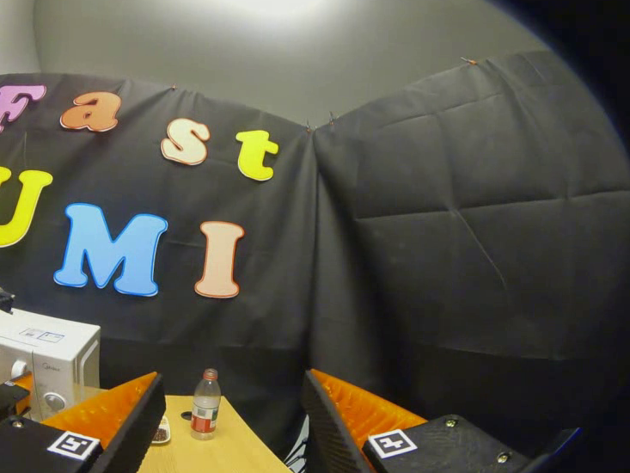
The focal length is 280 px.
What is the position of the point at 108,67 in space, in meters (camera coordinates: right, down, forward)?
(-0.967, -1.100, 0.900)

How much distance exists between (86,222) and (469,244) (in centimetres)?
109.3

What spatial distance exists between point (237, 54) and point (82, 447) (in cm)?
201.4

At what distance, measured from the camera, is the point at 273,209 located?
1.050 m

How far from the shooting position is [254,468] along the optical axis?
36.6 centimetres

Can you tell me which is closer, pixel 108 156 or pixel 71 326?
pixel 71 326

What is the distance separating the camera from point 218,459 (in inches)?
14.58

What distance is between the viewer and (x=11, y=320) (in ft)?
0.961

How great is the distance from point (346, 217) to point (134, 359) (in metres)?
0.877

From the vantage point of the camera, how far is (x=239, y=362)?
2.781 ft

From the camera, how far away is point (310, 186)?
1107 millimetres

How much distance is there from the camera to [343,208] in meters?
0.935

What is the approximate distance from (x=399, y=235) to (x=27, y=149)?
1.267 meters

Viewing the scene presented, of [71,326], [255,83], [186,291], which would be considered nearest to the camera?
[71,326]

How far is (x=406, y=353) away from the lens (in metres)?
0.645

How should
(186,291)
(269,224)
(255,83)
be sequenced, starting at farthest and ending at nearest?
1. (255,83)
2. (269,224)
3. (186,291)

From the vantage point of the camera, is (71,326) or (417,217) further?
(417,217)

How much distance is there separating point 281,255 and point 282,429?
82.9cm

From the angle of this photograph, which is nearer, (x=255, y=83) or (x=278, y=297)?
(x=278, y=297)

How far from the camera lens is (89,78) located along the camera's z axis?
70.3 centimetres

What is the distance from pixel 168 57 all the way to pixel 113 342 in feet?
5.569

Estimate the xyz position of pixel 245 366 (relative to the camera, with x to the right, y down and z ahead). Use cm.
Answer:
(-22.3, 52.5, 85.5)

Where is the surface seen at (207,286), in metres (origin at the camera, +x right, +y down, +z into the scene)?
(-0.353, 0.190, 0.848)
